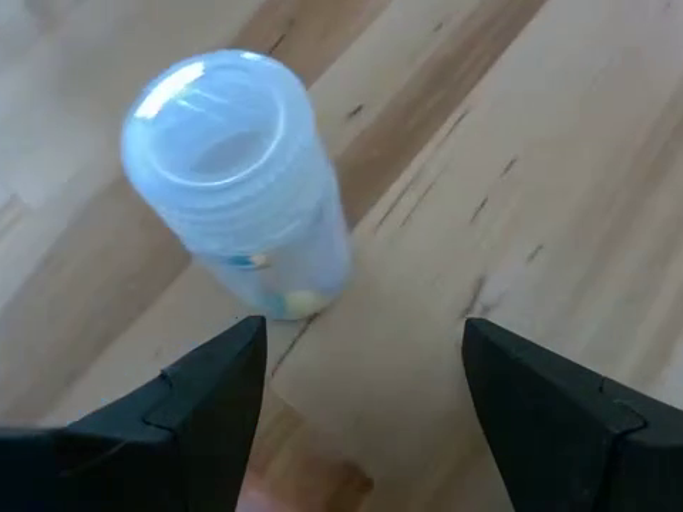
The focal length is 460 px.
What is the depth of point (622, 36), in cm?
14.0
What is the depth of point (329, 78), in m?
0.147
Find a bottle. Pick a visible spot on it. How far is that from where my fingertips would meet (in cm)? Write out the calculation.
Where the fingertips would meet: pixel (374, 340), depth ≈ 11.0 cm
Bottle: pixel (229, 168), depth ≈ 6.6 cm
Forward = object depth − fingertip depth = 6.6 − 11.0 = -4.4 cm
Right of the fingertips ≈ -2.5 cm
Down from the fingertips ≈ -3.2 cm
Straight-line distance = √(forward² + right² + down²) = √((-4.4)² + (-2.5)² + (-3.2)²) = 6.0 cm
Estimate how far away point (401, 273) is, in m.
0.120
